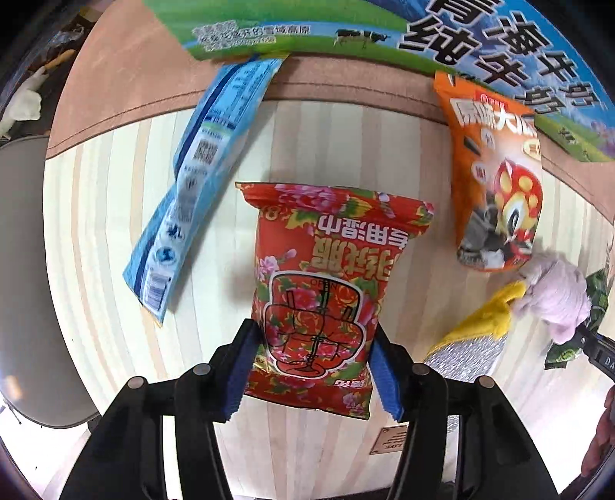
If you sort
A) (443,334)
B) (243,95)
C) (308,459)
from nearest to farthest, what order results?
(243,95), (443,334), (308,459)

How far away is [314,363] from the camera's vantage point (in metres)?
0.099

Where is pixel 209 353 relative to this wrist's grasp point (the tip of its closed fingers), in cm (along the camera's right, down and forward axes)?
(-6.4, 2.4, 0.4)

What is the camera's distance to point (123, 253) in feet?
0.397

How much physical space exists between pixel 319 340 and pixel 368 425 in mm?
114

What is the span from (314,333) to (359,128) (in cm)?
10.1

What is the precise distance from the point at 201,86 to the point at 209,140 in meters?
0.048

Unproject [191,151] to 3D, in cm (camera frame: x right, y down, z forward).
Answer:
(-5.6, -5.2, 9.4)

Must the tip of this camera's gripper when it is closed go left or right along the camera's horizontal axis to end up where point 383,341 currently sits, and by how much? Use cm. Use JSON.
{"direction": "right", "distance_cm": 3.2}

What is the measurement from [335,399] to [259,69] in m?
0.167

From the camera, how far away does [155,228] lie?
10.3 centimetres

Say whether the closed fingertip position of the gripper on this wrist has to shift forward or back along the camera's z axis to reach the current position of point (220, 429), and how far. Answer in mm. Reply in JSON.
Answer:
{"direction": "forward", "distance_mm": 22}

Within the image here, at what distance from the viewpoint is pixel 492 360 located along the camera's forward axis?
135 mm

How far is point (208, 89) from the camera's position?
3.55 inches

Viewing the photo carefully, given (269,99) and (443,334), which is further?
(443,334)

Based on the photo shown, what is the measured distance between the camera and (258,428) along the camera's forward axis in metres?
0.149

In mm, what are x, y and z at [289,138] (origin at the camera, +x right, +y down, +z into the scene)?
(-10, -61, 107)

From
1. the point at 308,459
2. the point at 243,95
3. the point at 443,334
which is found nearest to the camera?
the point at 243,95

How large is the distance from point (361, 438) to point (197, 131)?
0.777ft

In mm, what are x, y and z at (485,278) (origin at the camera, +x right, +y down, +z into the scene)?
(112, 11, 120)

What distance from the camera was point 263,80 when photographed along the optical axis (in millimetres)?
88

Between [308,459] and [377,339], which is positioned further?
[308,459]

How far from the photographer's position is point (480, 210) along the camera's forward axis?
95mm

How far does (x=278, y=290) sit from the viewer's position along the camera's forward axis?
0.095 meters

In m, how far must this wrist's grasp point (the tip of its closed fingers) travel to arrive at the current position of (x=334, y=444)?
0.122

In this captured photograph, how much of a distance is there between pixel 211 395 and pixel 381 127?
0.138m
